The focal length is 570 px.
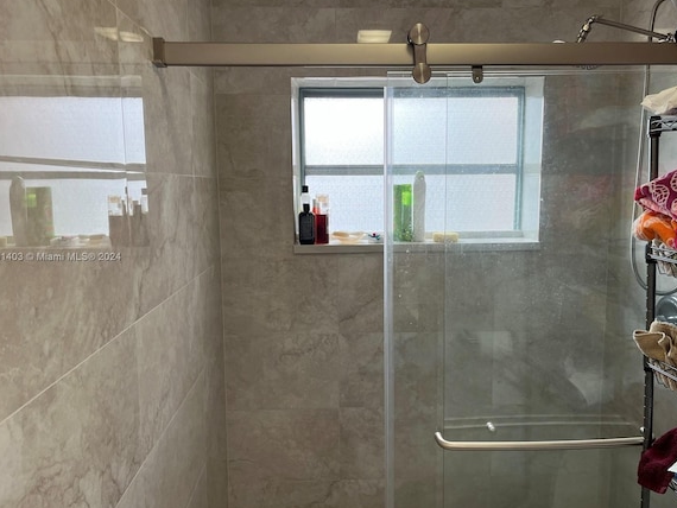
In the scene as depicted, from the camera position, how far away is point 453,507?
5.46ft

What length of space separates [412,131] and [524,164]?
318mm

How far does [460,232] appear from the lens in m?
1.57

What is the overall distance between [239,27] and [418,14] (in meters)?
0.64

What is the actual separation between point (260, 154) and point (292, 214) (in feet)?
0.81

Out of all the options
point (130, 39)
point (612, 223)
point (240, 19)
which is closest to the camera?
point (130, 39)

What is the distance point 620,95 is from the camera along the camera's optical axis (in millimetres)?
1525

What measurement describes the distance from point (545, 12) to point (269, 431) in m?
1.88

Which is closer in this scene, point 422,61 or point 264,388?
point 422,61

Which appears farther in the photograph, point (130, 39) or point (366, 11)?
point (366, 11)

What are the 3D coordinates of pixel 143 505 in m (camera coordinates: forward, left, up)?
(1.22, 0.42, -0.54)

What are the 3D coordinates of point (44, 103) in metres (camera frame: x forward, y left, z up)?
(0.81, 0.41, 0.21)

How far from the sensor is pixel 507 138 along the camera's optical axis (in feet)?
5.03

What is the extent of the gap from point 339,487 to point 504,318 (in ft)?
3.59

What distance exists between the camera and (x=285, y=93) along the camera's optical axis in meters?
2.08

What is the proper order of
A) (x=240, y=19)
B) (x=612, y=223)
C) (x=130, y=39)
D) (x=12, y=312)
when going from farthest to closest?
(x=240, y=19), (x=612, y=223), (x=130, y=39), (x=12, y=312)

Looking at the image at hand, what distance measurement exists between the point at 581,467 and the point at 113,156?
4.98ft

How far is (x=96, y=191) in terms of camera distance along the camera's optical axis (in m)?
1.00

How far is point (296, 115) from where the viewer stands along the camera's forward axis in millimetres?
2249

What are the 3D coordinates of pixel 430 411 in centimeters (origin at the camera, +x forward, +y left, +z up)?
(164, -27, -46)

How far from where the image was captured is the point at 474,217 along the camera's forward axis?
156cm

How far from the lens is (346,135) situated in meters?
2.34
